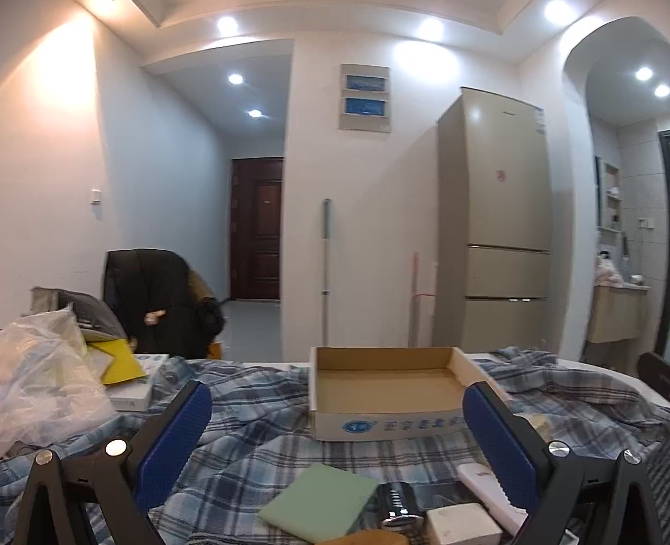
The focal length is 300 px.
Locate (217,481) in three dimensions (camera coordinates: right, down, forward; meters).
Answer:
(-0.102, 0.176, 0.199)

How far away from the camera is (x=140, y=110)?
183.1 centimetres

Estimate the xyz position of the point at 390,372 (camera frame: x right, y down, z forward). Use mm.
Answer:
(88, 158, 459)

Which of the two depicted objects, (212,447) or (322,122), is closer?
(212,447)

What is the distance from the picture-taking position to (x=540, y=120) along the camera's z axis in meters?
1.23

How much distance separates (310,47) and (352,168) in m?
0.97

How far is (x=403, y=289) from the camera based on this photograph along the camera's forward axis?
1.81 metres

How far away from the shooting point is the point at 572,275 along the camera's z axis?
1395 millimetres

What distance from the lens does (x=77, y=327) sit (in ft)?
1.07

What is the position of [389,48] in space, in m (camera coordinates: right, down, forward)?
(0.367, -1.568, 1.672)

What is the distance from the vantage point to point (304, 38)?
1.66 meters

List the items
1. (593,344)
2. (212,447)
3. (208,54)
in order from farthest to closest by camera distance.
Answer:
(208,54)
(593,344)
(212,447)

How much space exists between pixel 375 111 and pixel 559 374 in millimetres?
1805

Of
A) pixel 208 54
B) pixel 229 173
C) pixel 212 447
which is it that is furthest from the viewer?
pixel 229 173

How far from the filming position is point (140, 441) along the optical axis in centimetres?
6.1

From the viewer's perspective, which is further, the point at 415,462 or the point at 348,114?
the point at 348,114

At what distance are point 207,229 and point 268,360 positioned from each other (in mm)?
2104

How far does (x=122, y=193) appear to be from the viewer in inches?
70.47

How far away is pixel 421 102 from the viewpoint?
67.55 inches

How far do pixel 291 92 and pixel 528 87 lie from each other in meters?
1.73

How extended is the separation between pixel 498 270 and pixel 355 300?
852 millimetres

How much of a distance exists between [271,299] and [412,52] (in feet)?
12.13

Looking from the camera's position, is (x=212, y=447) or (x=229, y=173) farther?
(x=229, y=173)
